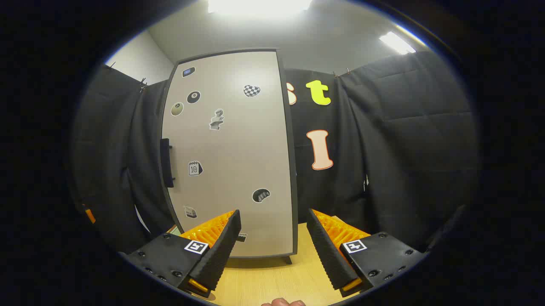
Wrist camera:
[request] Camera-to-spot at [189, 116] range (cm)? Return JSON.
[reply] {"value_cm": 30.8}
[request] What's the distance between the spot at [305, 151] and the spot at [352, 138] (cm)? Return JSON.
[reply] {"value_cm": 40.4}
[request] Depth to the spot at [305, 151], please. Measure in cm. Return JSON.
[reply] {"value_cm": 108.9}
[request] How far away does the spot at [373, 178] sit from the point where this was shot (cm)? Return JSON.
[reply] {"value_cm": 66.1}
